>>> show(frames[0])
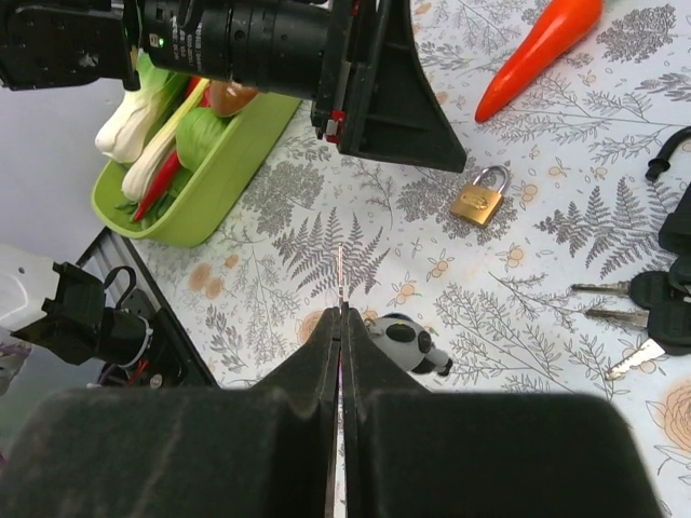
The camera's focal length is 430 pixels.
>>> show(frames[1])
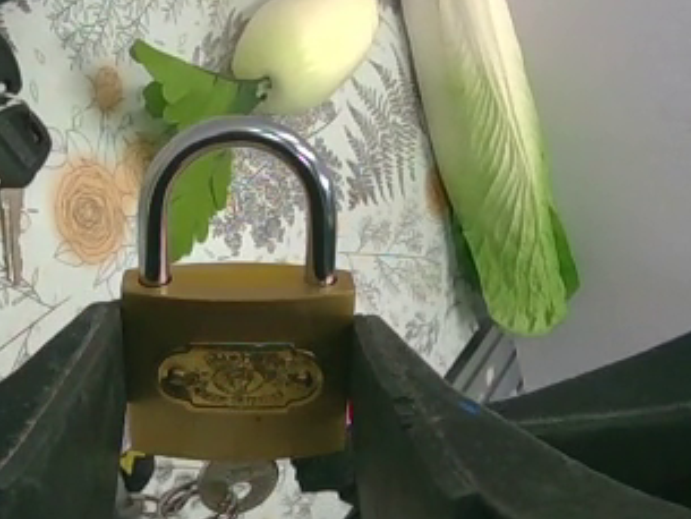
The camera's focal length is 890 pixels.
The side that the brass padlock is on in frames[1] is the left.
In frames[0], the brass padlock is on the right.
